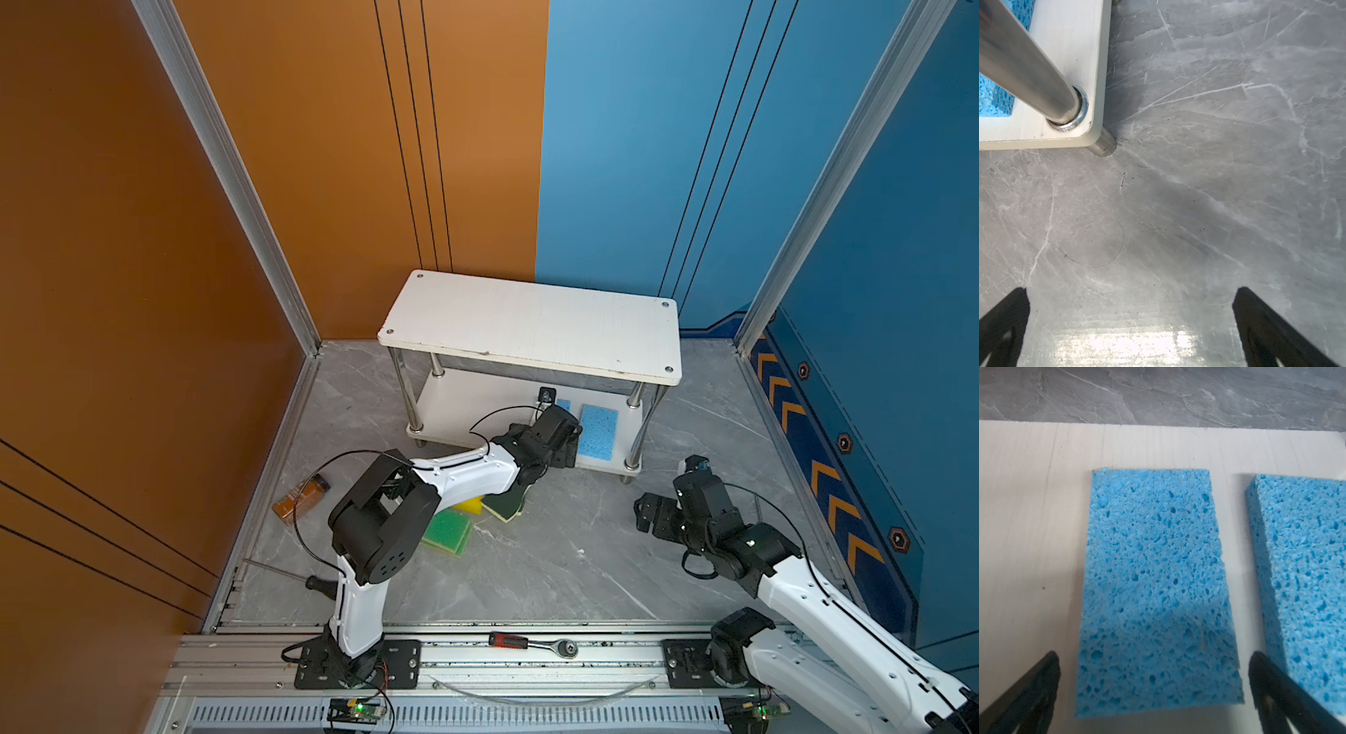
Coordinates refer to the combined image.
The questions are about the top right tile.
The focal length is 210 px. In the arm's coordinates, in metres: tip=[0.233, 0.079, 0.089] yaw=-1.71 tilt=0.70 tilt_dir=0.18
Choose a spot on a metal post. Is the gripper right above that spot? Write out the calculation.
Metal post: at (989, 54)
Spot straight below the gripper: (1156, 264)
Offset right in the image ≈ -0.044 m
Offset up in the image ≈ 0.092 m
Image right, in the arm's axes = (cos(yaw), sin(yaw)) = (cos(-1.71), sin(-1.71)) = (-0.139, -0.990)
Image up, in the arm's axes = (-sin(yaw), cos(yaw)) = (0.990, -0.139)
Move = offset right × image right + offset up × image up = -0.044 × (-0.139, -0.990) + 0.092 × (0.990, -0.139) = (0.097, 0.031) m
New position = tip + move = (0.233, 0.079) + (0.097, 0.031) = (0.330, 0.110) m
Length of the move = √(0.097² + 0.031²) = 0.102 m
Lined up (within 0.02 m)? 0.102 ≥ 0.02, so no
